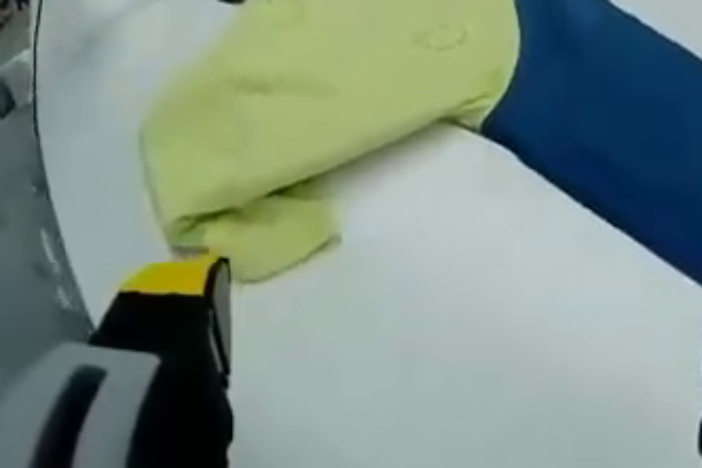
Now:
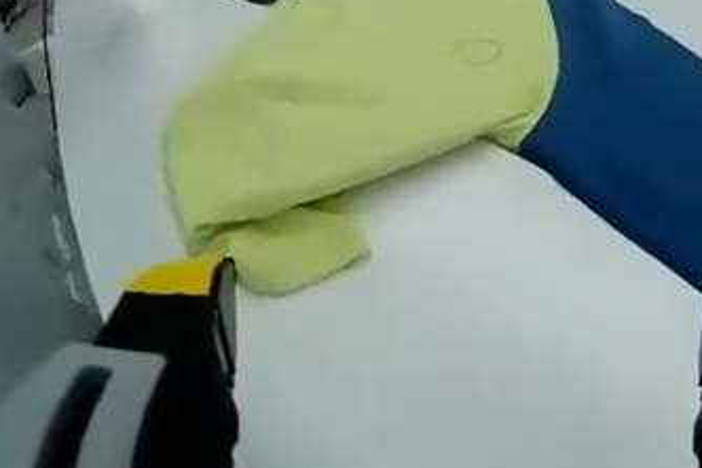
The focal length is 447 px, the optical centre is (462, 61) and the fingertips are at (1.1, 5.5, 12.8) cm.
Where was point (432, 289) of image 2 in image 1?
[403, 269]
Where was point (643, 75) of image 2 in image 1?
[604, 52]
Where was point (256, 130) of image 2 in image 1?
[229, 123]
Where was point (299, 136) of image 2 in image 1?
[269, 127]
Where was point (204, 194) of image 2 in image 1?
[180, 188]
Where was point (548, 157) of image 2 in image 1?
[510, 136]
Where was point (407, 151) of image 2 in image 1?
[373, 136]
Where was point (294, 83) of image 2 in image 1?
[264, 77]
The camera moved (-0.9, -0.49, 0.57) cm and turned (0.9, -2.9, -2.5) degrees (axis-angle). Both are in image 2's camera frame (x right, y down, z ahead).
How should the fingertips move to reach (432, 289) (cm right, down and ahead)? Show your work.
Match in image 1: (403, 269)
Lens distortion: too large to triangulate
Estimated depth ≈ 18.4 cm
Right of the camera ≈ -1.4 cm
Down from the camera ≈ 10.3 cm
From the fingertips = (right, down, depth) - fingertips = (-1.4, 10.3, 18.4) - (1.1, 5.5, 12.8) = (-2.5, 4.8, 5.6) cm
Between the fingers? no
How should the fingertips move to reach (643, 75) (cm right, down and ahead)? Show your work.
Match in image 1: (604, 52)
Lens distortion: too large to triangulate
Estimated depth ≈ 27.0 cm
Right of the camera ≈ 11.6 cm
Down from the camera ≈ 0.9 cm
From the fingertips = (right, down, depth) - fingertips = (11.6, 0.9, 27.0) - (1.1, 5.5, 12.8) = (10.5, -4.6, 14.2) cm
Between the fingers? no
